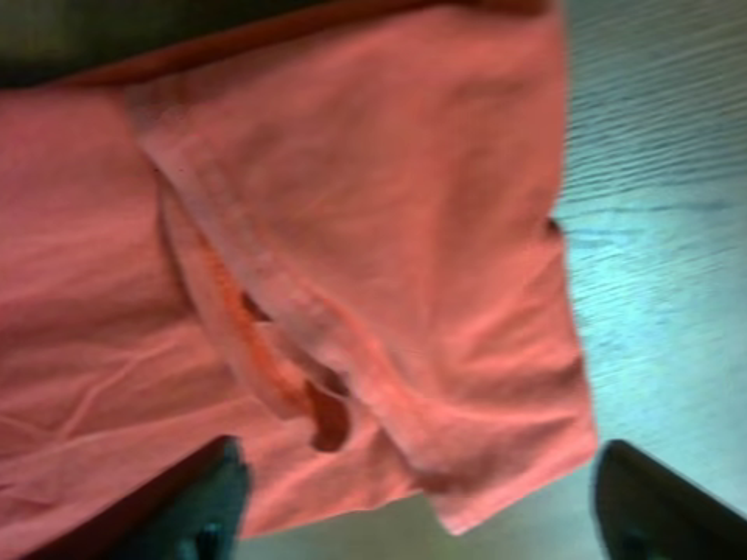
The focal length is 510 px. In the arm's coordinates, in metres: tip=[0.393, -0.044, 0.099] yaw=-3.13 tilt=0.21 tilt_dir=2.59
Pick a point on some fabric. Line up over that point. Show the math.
Fabric: at (245, 240)
Going straight down, the gripper lands at: (373, 248)
Error right in the image ≈ -0.041 m
Error up in the image ≈ 0.005 m
Image right, in the arm's axes = (cos(yaw), sin(yaw)) = (cos(-3.13), sin(-3.13)) = (-1.000, -0.012)
Image up, in the arm's axes = (-sin(yaw), cos(yaw)) = (0.012, -1.000)
Move = error right × image right + error up × image up = -0.041 × (-1.000, -0.012) + 0.005 × (0.012, -1.000) = (0.041, -0.005) m
Goal = tip + move = (0.393, -0.044) + (0.041, -0.005) = (0.434, -0.049) m
Length of the move = √(0.041² + (-0.005)²) = 0.041 m
Lined up before the move (within 0.02 m)? 0.041 ≥ 0.02, so no
